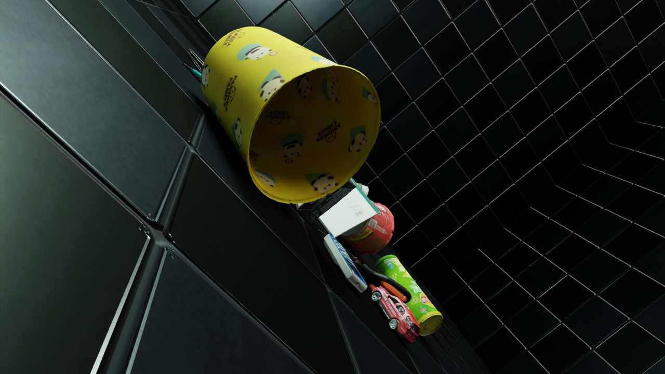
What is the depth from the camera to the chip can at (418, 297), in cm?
117.4
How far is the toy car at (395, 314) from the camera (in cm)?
86.5
